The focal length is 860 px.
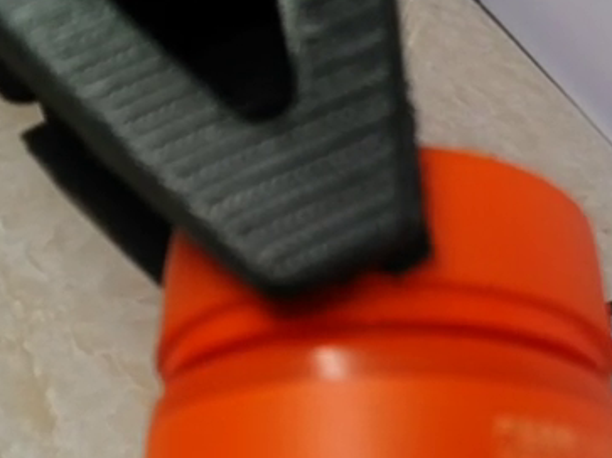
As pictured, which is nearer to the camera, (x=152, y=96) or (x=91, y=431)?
(x=152, y=96)

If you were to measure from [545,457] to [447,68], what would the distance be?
685 mm

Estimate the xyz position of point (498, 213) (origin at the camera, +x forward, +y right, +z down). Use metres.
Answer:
(0.076, 0.017, -0.002)

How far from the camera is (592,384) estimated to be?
0.244 ft

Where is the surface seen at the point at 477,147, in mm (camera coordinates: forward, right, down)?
(643, 130, -63)

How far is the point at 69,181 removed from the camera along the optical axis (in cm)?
14.9

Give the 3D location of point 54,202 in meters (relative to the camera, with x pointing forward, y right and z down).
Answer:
(0.467, -0.138, -0.015)

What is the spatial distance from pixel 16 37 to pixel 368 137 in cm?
3.3

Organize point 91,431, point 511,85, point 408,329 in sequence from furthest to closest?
point 511,85, point 91,431, point 408,329

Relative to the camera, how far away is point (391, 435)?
6.4cm

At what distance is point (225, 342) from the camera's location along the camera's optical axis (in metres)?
0.075

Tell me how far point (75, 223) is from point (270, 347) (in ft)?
1.334

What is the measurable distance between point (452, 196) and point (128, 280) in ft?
1.251

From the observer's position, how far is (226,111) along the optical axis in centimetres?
7.4

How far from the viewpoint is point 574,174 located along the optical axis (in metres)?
0.660

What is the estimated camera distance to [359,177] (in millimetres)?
72

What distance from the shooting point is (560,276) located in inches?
3.00

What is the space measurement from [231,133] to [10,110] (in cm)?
47.8

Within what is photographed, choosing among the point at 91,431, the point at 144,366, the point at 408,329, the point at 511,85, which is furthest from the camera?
the point at 511,85

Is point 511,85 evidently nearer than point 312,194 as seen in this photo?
No

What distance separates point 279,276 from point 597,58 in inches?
30.19

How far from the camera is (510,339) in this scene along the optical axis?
0.072 metres

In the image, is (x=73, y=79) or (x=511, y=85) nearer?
(x=73, y=79)
